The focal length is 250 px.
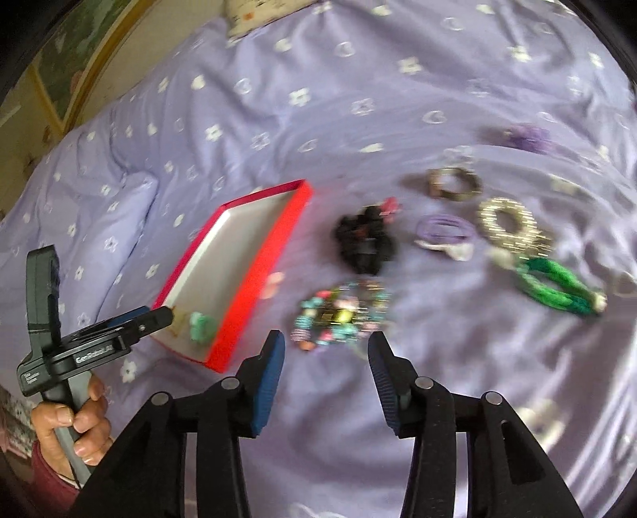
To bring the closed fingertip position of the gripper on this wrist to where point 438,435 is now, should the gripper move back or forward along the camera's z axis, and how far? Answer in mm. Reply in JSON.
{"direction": "back", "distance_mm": 77}

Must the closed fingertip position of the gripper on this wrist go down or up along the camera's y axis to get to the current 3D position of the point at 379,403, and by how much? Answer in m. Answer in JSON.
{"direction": "down", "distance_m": 0.048}

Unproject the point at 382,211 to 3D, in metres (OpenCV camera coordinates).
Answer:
(0.060, -0.063, 0.242)

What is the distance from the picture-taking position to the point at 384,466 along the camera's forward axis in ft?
0.347

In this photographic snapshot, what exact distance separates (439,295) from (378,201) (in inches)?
5.70

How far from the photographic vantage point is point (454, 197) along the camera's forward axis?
0.741ft

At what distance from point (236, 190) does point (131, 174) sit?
0.579 m

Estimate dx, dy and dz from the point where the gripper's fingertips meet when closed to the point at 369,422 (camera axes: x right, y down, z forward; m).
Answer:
(0.027, 0.058, 0.003)

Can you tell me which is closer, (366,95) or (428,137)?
(428,137)

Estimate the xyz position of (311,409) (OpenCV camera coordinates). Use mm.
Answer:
(-9, 97, 155)

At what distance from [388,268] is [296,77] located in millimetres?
478

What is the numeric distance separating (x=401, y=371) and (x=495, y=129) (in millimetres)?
408

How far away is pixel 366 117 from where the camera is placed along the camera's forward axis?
40.0 cm

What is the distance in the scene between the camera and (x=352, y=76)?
0.386m

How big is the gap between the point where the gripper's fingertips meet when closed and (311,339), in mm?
70

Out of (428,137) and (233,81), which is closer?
(428,137)

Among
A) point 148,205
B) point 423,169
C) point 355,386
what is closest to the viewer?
point 355,386

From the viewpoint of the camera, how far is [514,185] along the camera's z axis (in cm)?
20.0

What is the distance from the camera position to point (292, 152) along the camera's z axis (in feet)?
1.460

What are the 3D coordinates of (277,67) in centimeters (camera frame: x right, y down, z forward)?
(-10.4, -45.6, 39.6)

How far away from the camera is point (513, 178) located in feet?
0.671

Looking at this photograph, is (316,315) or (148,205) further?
(148,205)

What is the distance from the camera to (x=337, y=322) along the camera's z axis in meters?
0.191

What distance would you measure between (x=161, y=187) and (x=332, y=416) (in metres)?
0.842

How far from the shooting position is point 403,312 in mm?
183

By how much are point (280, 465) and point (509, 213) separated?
0.937ft

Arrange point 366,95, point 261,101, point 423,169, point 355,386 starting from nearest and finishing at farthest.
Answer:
point 355,386 → point 423,169 → point 366,95 → point 261,101
